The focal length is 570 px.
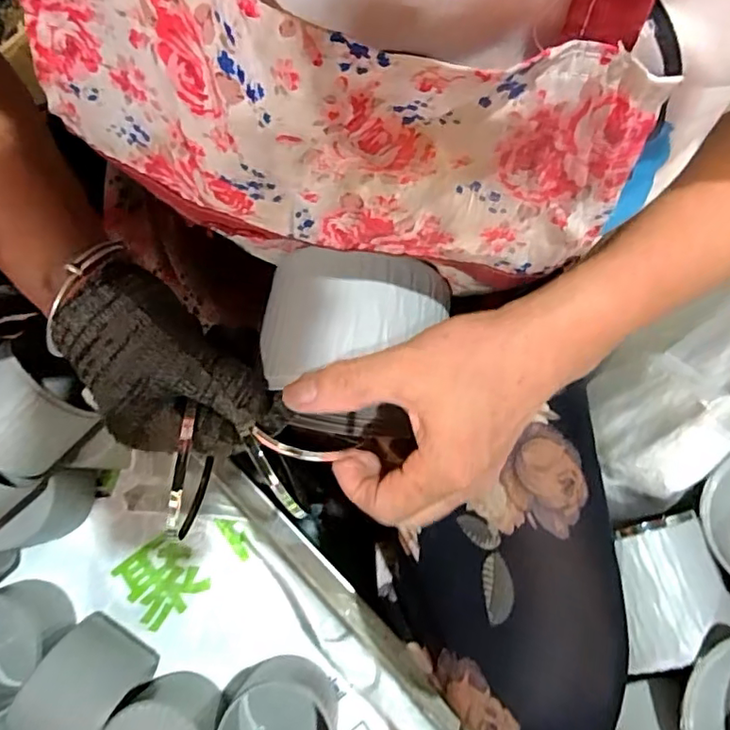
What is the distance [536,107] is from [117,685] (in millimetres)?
608

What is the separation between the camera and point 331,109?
0.542 feet

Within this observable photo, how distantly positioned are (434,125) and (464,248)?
0.232ft

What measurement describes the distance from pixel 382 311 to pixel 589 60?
0.150 meters

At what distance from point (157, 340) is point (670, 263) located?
238mm

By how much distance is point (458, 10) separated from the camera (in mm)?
157

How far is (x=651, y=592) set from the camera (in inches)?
14.78

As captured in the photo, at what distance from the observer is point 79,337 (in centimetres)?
26.4

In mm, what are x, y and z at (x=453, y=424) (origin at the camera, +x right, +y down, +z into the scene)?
(38, 24, 248)

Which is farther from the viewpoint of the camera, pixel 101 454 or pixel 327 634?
pixel 101 454

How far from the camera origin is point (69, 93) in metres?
0.219

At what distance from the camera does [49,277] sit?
0.879 feet

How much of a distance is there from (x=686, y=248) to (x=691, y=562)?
230 millimetres

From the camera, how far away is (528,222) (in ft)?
0.737

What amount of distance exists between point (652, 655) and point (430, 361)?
256 millimetres

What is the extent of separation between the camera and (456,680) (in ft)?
1.037

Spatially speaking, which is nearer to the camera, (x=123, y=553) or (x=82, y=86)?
(x=82, y=86)

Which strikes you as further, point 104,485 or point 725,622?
point 104,485

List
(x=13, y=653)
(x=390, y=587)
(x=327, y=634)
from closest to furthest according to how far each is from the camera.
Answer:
(x=390, y=587), (x=327, y=634), (x=13, y=653)

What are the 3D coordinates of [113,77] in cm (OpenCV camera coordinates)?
(-9.2, -10.5, 20.1)

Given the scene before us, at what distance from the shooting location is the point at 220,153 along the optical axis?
0.655 ft

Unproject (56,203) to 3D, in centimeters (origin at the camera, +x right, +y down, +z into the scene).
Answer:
(-15.5, -8.3, 28.4)

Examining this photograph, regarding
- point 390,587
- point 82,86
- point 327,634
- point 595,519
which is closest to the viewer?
point 82,86
